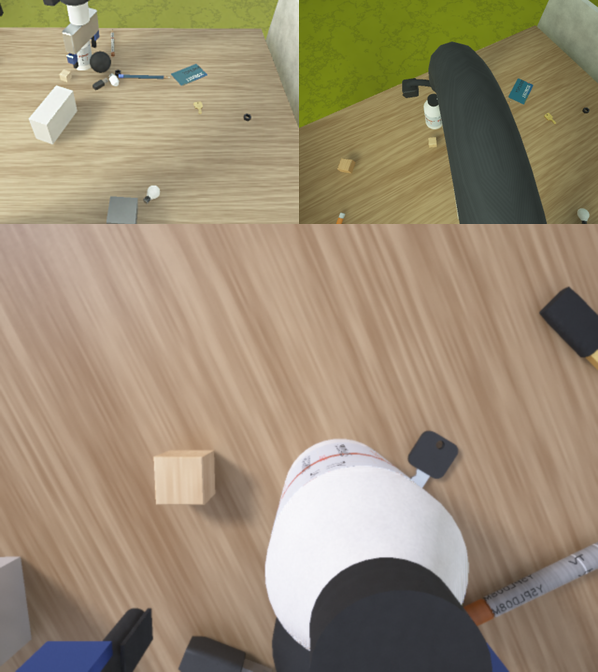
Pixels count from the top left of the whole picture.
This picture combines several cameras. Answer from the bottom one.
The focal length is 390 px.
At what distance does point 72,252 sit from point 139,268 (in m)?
0.031

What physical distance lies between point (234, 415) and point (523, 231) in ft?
0.493

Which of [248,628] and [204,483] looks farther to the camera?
[248,628]

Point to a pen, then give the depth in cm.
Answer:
(534, 585), 18.0 cm

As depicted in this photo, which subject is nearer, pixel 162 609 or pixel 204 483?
pixel 204 483

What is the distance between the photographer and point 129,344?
17.9cm

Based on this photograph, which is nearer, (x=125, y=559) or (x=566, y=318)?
(x=566, y=318)

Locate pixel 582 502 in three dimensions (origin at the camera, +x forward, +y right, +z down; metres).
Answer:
(0.184, 0.134, 0.026)

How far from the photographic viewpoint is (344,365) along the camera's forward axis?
17.8cm

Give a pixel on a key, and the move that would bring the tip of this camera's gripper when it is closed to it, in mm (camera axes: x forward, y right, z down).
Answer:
(431, 457), offset (46, 70, -56)

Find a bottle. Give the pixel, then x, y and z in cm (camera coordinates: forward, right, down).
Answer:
[368,570], at (7.1, 1.3, 2.2)

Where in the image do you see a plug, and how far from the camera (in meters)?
(216, 658), 0.184 meters

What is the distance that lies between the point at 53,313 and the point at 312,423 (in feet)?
0.420

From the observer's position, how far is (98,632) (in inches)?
7.77

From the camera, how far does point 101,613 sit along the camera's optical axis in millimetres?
196

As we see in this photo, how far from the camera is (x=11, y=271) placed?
0.176 metres

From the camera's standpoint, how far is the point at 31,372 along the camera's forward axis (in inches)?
7.13

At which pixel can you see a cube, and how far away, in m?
(184,477), 0.165 m

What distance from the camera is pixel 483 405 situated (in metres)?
0.179

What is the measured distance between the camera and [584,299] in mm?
172

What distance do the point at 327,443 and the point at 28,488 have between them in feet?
0.479

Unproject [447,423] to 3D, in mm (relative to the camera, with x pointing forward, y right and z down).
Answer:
(180, 69, -11)
